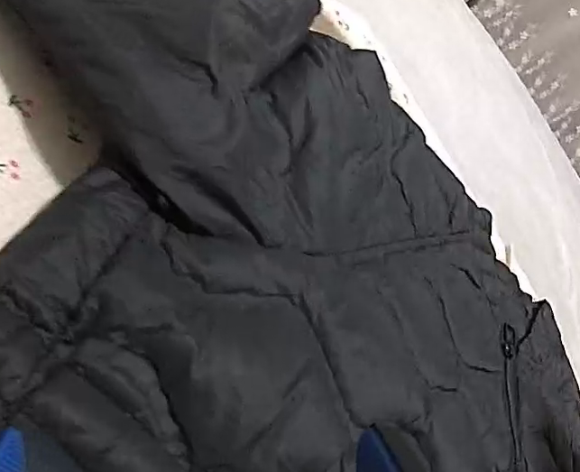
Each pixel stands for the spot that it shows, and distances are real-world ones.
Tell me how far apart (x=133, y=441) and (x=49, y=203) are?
90 mm

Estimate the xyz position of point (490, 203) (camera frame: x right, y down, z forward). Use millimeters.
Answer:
(217, -38, 571)

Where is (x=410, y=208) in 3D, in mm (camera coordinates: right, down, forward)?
(80, -19, 361)

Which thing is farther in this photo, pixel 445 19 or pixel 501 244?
pixel 445 19

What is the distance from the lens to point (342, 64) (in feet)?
1.110

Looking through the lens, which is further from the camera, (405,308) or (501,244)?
(501,244)

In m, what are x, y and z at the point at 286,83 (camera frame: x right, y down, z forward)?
(0.000, -0.082, 0.291)

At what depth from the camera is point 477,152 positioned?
617 mm

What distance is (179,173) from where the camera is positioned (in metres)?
0.197

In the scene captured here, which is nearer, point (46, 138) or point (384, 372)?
point (46, 138)

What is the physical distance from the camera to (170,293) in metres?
0.180

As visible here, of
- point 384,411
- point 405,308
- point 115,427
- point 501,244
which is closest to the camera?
point 115,427

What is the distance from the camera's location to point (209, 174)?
200 millimetres

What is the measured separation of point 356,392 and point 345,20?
0.311 m

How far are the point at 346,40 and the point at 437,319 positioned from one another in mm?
221

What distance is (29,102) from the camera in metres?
0.195

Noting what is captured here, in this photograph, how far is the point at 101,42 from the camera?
0.603 ft

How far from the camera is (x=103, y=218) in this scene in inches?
6.79

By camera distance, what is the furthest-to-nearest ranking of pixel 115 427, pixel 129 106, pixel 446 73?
pixel 446 73 > pixel 129 106 > pixel 115 427

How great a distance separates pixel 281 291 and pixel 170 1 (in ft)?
0.406

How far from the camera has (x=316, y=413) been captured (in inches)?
7.97

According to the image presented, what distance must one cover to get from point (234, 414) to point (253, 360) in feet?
0.071

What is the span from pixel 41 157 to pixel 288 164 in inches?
4.78
